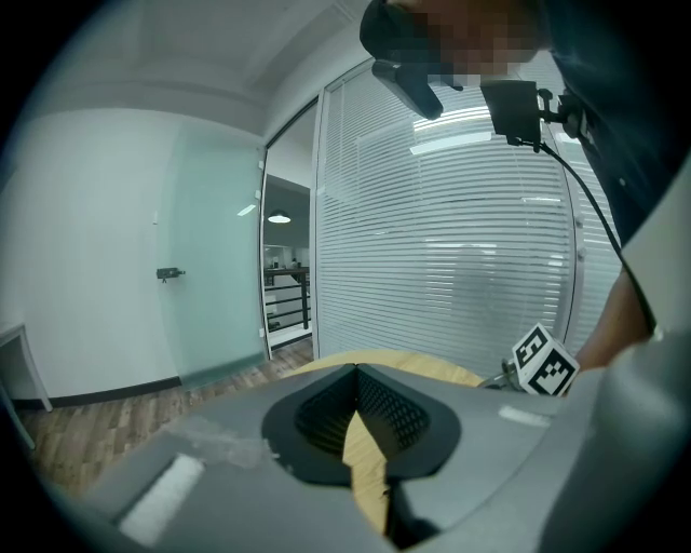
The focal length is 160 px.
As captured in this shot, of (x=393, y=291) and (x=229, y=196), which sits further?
(x=229, y=196)

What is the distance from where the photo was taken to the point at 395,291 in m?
0.63

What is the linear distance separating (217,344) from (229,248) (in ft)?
2.81

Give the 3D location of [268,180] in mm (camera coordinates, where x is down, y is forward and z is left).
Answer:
(-1178, 1714, 998)

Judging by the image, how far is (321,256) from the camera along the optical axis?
857 millimetres

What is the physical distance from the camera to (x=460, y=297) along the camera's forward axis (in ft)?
1.60

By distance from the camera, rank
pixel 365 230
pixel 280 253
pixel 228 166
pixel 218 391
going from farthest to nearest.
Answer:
pixel 280 253
pixel 228 166
pixel 218 391
pixel 365 230

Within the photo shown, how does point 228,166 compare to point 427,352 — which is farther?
point 228,166

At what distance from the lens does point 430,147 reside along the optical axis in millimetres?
492

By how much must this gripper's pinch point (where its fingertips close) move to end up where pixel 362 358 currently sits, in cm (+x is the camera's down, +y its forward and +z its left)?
(22.5, 41.0, -3.6)

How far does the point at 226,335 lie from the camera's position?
4.010 feet

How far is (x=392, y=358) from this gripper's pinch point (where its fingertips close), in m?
0.48

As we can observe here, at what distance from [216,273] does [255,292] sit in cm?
40.1

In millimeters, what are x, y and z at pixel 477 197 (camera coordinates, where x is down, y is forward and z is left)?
(-261, 422, -421)

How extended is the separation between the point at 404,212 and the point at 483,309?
0.45m

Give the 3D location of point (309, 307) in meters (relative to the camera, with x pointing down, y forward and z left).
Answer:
(0.460, 2.362, 0.598)

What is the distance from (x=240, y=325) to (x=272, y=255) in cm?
95.1

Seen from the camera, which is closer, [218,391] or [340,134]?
[340,134]

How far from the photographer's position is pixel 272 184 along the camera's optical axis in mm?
1805

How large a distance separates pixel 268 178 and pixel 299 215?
700 millimetres

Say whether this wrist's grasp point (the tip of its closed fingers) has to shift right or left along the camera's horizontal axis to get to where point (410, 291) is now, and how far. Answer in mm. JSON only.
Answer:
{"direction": "right", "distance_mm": 225}

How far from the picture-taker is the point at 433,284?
0.54 meters

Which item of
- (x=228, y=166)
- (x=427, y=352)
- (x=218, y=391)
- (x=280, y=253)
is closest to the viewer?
(x=427, y=352)

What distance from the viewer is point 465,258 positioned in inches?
18.48

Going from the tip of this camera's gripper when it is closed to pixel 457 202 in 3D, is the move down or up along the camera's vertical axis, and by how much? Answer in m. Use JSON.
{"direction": "up", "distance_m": 0.306}

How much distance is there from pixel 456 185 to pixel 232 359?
200.5 centimetres

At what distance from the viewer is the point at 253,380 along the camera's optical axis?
3.950ft
